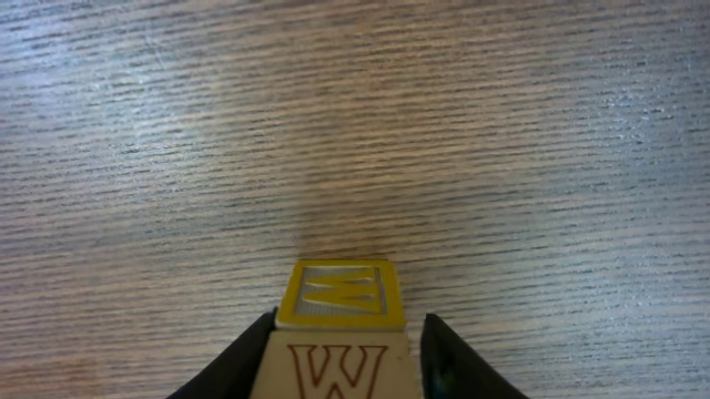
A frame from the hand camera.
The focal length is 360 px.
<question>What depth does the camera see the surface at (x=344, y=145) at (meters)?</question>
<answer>0.097m</answer>
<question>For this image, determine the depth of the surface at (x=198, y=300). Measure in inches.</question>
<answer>4.5in</answer>
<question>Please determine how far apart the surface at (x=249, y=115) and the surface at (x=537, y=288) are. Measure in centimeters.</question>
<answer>9.9cm</answer>
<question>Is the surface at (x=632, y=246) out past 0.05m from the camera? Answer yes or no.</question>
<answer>yes</answer>
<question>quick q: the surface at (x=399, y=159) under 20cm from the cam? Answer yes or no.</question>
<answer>yes</answer>
